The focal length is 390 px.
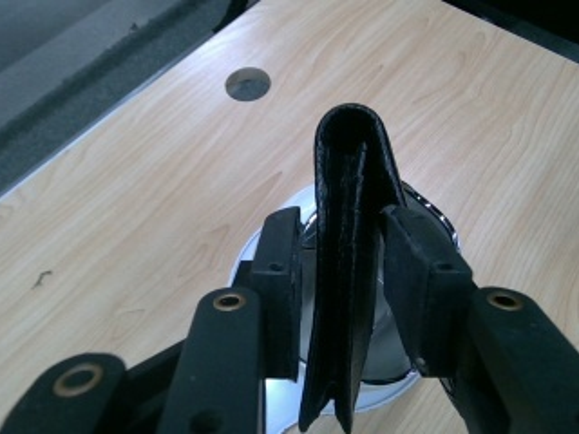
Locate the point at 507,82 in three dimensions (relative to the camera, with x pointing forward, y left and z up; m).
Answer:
(0.409, -0.233, 0.144)

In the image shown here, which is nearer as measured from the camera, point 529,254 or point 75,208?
point 529,254

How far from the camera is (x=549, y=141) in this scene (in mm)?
373

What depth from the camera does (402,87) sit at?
413mm

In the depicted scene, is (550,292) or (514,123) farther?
(514,123)

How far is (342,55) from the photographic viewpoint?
0.439 meters

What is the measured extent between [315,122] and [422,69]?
137 millimetres

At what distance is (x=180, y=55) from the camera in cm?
133.0

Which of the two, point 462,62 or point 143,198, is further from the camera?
point 462,62

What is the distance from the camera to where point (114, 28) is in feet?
4.545

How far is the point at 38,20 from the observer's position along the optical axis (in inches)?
55.62

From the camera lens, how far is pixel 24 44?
4.468 feet

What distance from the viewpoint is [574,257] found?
32.1cm

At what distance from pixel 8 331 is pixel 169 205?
161 millimetres

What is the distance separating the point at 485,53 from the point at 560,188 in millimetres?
178

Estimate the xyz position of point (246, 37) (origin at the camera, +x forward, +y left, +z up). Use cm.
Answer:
(45.9, 4.9, 21.0)

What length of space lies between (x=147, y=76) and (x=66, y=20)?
0.422m

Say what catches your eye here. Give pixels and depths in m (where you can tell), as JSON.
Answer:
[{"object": "wallet", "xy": [355, 181]}, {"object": "white dish", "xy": [283, 405], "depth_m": 0.275}]
